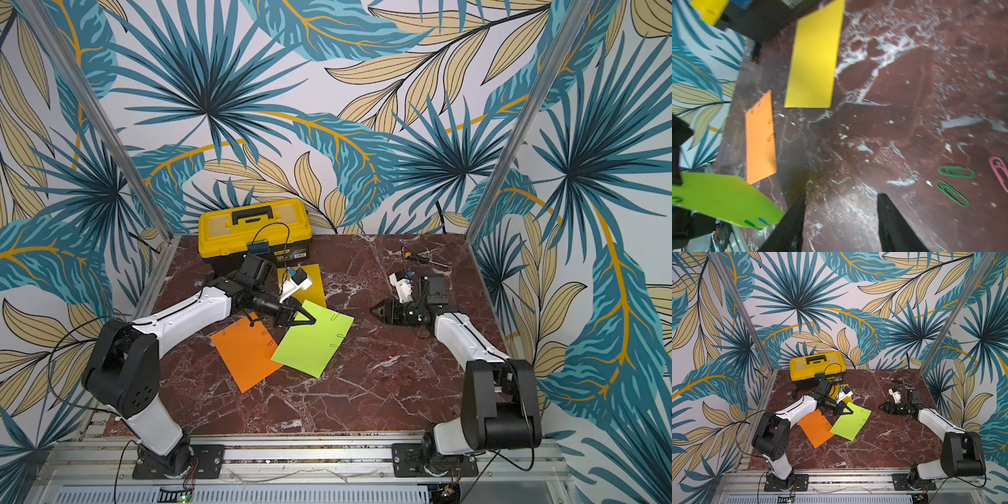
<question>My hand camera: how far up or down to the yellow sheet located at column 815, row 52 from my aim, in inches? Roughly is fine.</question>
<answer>It's 2 inches up.</answer>
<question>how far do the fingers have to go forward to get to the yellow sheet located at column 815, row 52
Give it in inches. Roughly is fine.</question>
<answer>11 inches forward.</answer>
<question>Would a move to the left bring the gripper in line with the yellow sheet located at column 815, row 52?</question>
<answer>yes</answer>
